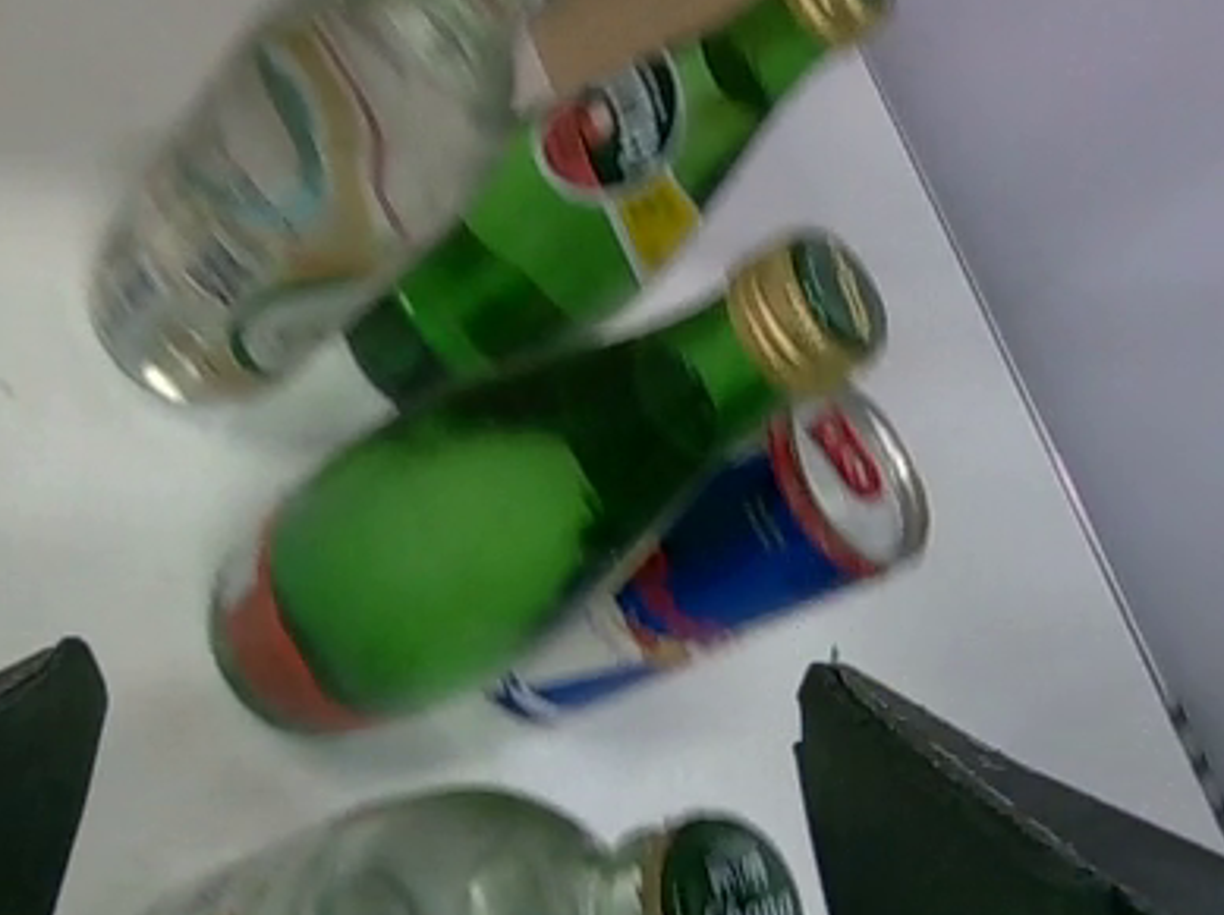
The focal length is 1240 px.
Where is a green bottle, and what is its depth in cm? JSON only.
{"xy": [451, 536], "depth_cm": 25.7}
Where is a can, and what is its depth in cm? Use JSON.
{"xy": [822, 510], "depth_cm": 28.9}
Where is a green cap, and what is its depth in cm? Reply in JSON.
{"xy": [725, 913], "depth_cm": 16.2}
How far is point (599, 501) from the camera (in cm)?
24.5
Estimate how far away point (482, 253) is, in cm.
35.1
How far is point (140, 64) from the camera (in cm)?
38.8
